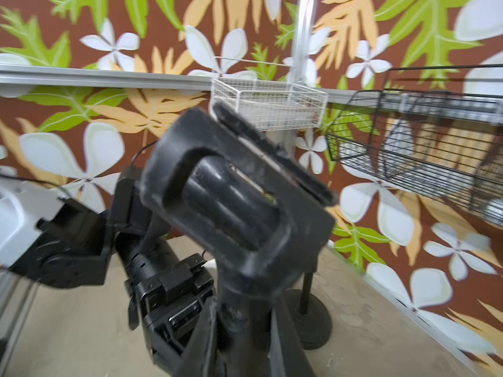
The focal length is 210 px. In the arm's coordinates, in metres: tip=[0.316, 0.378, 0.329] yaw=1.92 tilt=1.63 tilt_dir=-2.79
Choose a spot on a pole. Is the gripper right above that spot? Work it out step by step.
Pole: at (241, 326)
Where the gripper would land: (239, 309)
Error right in the picture ~ 0.000 m
Error up in the picture ~ -0.020 m
Picture right, in the arm's axes = (cos(yaw), sin(yaw)) = (cos(1.92), sin(1.92)) = (-0.342, 0.940)
Picture up, in the arm's axes = (-sin(yaw), cos(yaw)) = (-0.940, -0.342)
Move = error right * picture right + error up * picture up = 0.000 * (-0.342, 0.940) + (-0.020) * (-0.940, -0.342) = (0.019, 0.007) m
New position = tip + move = (0.316, 0.378) + (0.019, 0.007) = (0.335, 0.385) m
Distance to move = sqrt(0.019**2 + 0.007**2) = 0.02025 m
Lined up (within 0.02 m)? 0.02025 >= 0.02, so no
